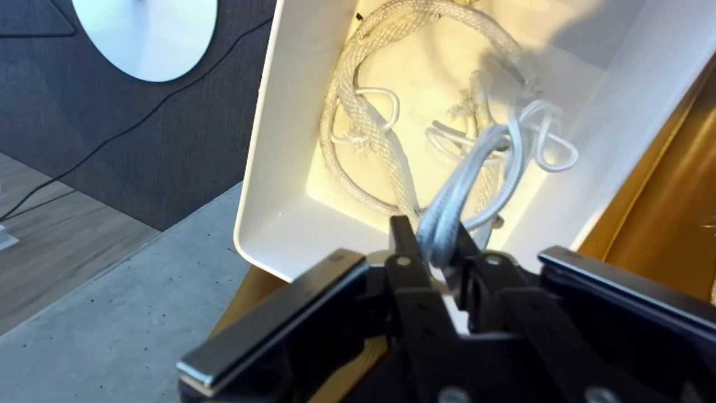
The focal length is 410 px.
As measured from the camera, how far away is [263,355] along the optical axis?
90 millimetres

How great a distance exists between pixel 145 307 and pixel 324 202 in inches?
14.07

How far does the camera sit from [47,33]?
5.299ft

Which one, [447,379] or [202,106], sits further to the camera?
[202,106]

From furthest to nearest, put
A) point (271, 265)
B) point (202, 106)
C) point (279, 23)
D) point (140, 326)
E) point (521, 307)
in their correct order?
point (202, 106)
point (140, 326)
point (271, 265)
point (279, 23)
point (521, 307)

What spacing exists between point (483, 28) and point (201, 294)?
1.984 ft

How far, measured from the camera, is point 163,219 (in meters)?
1.793

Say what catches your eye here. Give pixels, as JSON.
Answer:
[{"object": "rope", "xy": [358, 109]}]

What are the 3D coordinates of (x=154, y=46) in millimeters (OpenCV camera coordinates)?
(-738, -565, 1492)

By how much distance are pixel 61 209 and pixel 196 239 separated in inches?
51.01

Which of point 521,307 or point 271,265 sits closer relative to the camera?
point 521,307

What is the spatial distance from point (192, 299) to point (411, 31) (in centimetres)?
55.4

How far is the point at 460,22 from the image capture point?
0.429 meters

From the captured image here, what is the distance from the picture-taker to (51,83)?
5.624 ft

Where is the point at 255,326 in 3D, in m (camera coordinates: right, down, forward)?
(-0.024, 0.030, 0.098)

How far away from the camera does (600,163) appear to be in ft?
1.096

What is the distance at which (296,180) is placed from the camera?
0.522 metres

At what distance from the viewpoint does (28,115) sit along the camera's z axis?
5.965 ft
